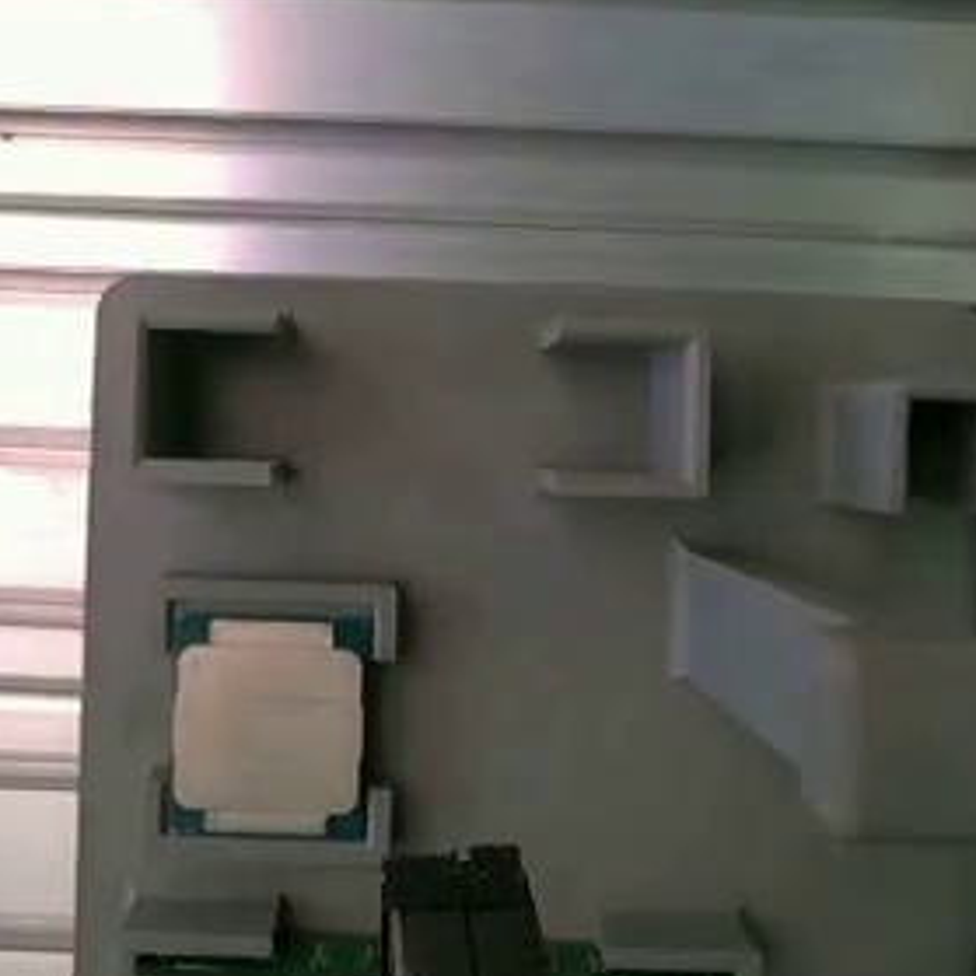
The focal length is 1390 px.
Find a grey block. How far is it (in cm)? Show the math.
Location: (897, 725)
Edges: (811, 802), (863, 628)
Span in the image = √((863 − 811)² + (802 − 628)²) = 182 px
Real span ≈ 2.7 cm
Depth = focal length × real span / span in the image = 1390 × 2.7 / 182 = 20.6 cm
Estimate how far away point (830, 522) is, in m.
0.34
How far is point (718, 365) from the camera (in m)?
0.34
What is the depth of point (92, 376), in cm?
34.4
